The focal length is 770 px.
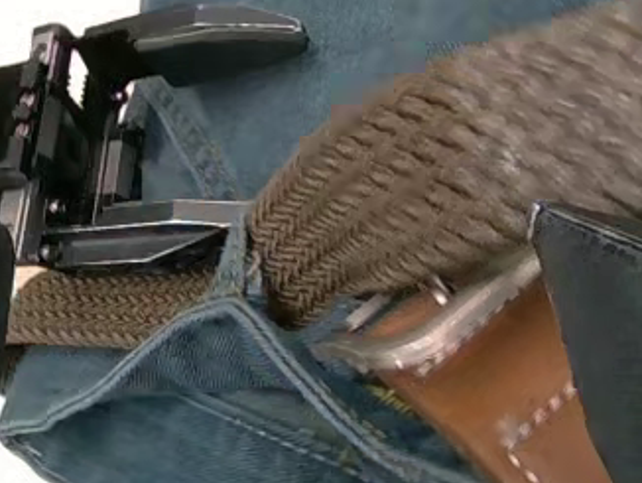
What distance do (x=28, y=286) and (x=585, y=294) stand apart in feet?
0.550

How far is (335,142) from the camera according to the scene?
13.6cm

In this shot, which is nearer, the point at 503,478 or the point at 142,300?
the point at 503,478

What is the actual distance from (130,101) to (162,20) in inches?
1.27

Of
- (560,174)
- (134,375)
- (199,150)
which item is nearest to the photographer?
(560,174)

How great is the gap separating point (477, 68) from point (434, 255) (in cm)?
2.9

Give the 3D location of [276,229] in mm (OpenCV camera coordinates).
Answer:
(-9, -2, 154)

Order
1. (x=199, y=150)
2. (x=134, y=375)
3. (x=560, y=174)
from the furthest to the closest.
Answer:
1. (x=199, y=150)
2. (x=134, y=375)
3. (x=560, y=174)

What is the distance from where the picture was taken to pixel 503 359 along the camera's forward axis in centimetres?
11.8

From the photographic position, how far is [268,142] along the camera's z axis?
9.05 inches

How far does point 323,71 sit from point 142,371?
10.1 cm

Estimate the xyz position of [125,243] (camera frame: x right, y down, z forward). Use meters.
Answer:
(-0.051, 0.000, 0.199)

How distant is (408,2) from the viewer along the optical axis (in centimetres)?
20.9

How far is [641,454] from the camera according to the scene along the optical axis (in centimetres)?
8.5

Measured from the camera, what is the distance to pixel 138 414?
205 mm

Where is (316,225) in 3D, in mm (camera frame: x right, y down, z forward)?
(-1, -3, 142)

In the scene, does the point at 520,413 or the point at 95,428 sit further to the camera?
the point at 95,428

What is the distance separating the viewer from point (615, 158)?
0.108 m

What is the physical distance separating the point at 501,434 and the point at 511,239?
0.091ft

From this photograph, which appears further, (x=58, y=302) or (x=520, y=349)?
(x=58, y=302)

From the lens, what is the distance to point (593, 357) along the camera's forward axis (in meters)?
0.093

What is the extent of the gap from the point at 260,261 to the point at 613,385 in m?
0.082

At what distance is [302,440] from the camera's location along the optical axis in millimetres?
175
